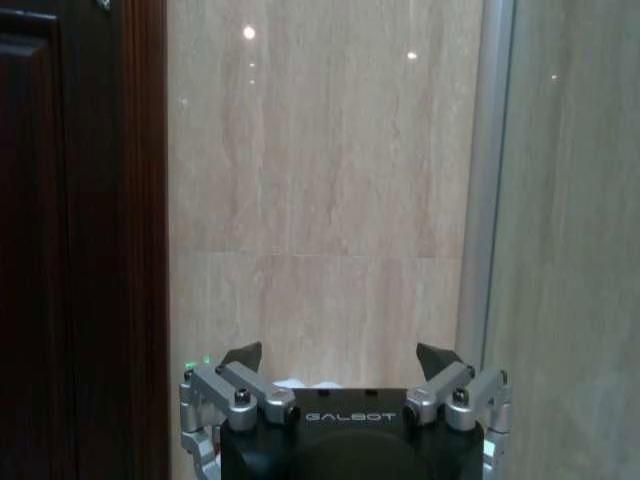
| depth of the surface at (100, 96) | 562 millimetres |
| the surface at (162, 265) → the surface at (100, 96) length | 272 millimetres |
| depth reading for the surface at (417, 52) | 552 millimetres |
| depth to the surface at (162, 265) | 489 millimetres |
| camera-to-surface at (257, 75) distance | 507 millimetres |
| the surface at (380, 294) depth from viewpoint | 576 millimetres |
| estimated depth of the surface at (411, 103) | 558 millimetres |
